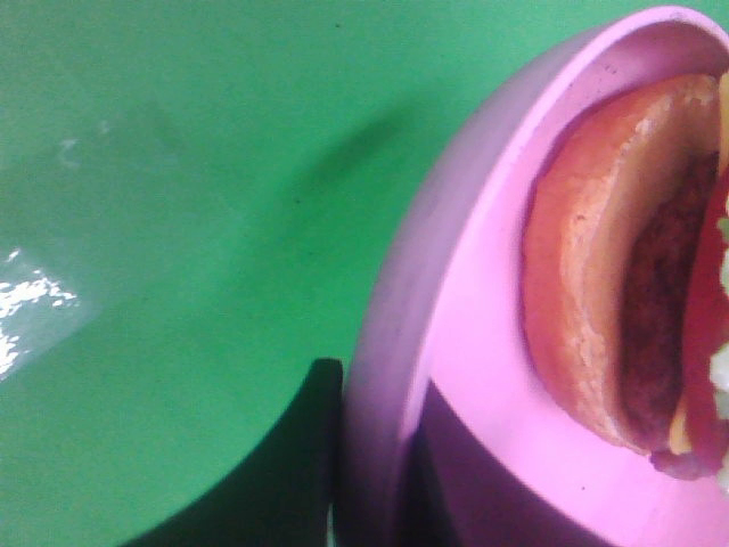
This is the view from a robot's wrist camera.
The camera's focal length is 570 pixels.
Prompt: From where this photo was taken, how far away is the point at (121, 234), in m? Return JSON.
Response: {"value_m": 0.201}

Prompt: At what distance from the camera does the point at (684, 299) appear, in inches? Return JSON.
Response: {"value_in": 5.2}

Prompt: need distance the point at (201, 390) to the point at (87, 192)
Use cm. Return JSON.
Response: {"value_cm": 9.1}

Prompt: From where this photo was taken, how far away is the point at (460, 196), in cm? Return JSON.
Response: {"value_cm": 9.4}

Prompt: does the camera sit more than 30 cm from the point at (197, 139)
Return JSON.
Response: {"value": false}

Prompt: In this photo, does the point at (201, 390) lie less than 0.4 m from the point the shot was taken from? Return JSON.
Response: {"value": true}

